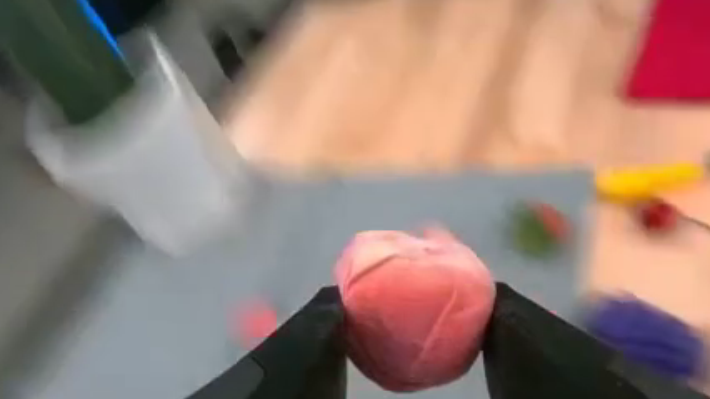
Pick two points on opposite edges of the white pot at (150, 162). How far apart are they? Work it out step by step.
Actual span ≈ 13.1 cm
Opposite edges: (84, 196), (208, 111)
Span in pixels = √((208 - 84)² + (196 - 111)²) = 150 px
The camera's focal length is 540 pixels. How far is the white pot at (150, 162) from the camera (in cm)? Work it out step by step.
Depth = focal length · actual span / span in pixels = 540 · 13.1 / 150 = 47.2 cm
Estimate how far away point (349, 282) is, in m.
0.10
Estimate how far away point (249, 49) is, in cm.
70.9
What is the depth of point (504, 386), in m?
0.09
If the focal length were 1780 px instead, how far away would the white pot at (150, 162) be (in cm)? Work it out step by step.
Depth = focal length · actual span / span in pixels = 1780 · 13.1 / 150 = 155.5 cm
